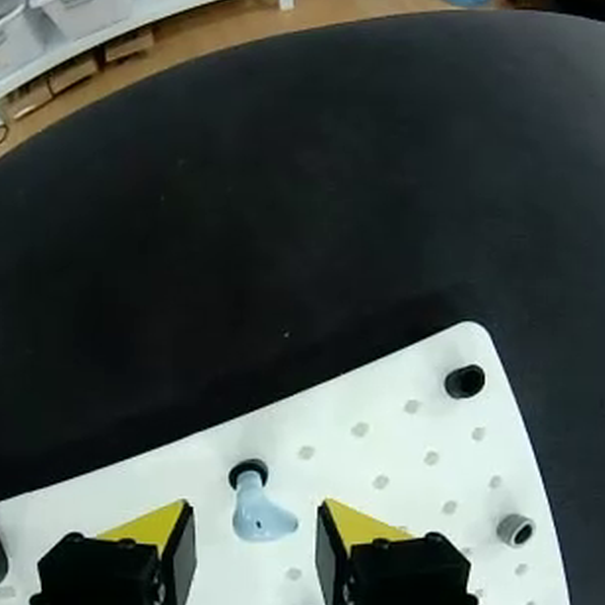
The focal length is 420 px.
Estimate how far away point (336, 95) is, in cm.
16.9
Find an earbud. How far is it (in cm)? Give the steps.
Location: (261, 519)
Endpoints: (233, 527), (271, 498)
Apparent size = √((271 - 233)² + (527 - 498)²) = 48 px
Actual size ≈ 1.3 cm
Depth = focal length × actual size / apparent size = 420 × 1.3 / 48 = 11.4 cm
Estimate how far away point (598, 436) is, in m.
0.135
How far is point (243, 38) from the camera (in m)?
1.095
